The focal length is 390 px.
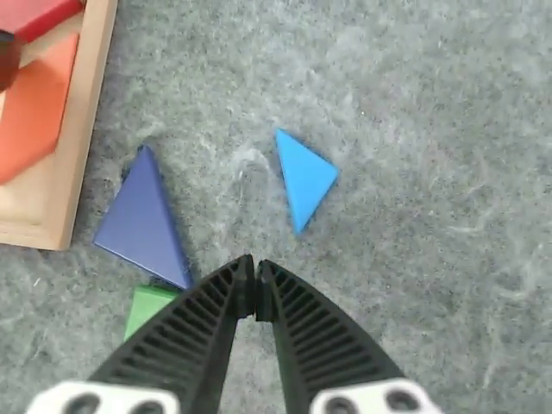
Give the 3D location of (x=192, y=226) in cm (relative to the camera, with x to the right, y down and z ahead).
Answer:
(-4.2, 0.9, 17.8)

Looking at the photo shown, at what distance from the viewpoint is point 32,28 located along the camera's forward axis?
0.171 metres

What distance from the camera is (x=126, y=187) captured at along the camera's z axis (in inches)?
6.67

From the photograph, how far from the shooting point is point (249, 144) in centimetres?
18.2

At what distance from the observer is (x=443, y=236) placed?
185 millimetres

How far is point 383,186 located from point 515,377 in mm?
108

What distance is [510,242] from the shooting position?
0.186 metres

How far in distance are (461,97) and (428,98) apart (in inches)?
0.66

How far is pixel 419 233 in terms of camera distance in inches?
7.25

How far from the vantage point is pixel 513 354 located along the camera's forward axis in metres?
0.182

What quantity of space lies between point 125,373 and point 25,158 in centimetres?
13.0

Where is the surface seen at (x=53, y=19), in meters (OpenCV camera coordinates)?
(-0.103, -0.084, 0.173)

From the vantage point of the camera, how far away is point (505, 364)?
7.16 inches

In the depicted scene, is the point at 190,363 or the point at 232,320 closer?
the point at 190,363

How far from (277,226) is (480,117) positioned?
0.368ft

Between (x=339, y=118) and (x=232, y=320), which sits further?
(x=339, y=118)

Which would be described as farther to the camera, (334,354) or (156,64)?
(156,64)

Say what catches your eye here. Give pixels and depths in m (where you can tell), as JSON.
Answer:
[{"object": "grey cloth-covered counter", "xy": [431, 103], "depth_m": 0.189}, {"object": "light blue triangle", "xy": [304, 177], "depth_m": 0.175}, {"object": "green square", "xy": [151, 305]}, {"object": "dark blue triangle", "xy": [142, 220], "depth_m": 0.169}]
